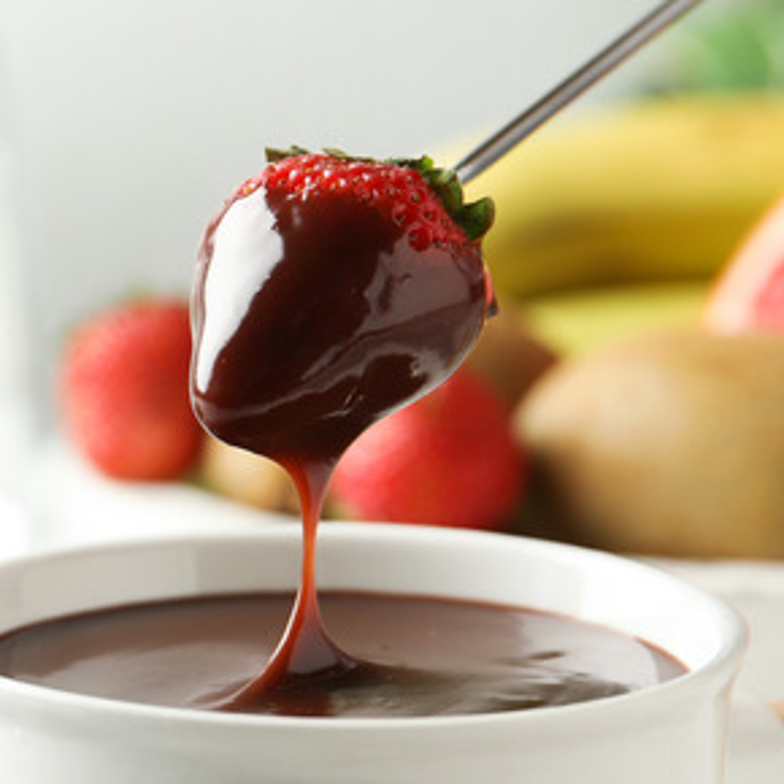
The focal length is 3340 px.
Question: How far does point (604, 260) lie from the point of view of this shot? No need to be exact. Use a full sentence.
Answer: Point (604, 260) has a depth from the camera of 33 in.

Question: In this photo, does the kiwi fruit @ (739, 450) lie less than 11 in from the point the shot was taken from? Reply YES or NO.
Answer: NO

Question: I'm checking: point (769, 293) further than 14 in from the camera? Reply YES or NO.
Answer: YES

